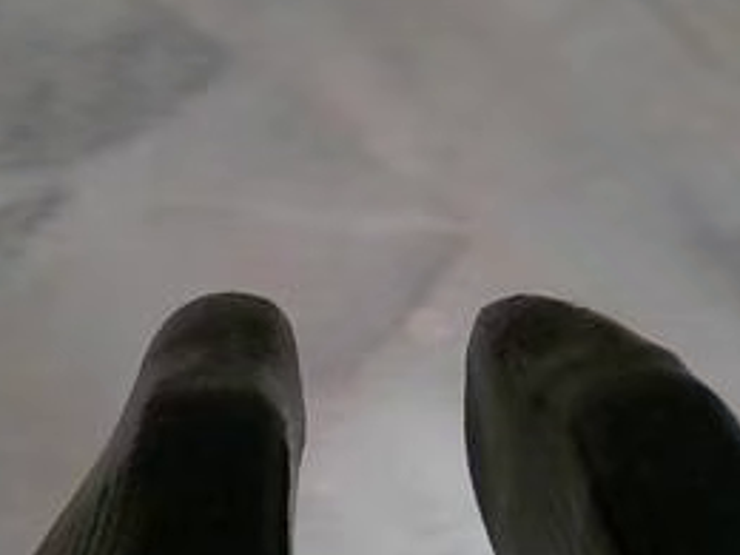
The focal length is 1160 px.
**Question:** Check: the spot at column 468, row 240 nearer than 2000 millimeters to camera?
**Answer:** yep

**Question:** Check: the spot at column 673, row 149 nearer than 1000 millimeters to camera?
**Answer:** yep

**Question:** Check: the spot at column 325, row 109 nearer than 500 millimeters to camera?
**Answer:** nope

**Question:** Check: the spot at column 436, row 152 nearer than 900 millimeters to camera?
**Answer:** yep

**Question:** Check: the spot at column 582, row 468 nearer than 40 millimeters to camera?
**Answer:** nope

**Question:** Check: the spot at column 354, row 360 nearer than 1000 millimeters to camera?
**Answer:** yep

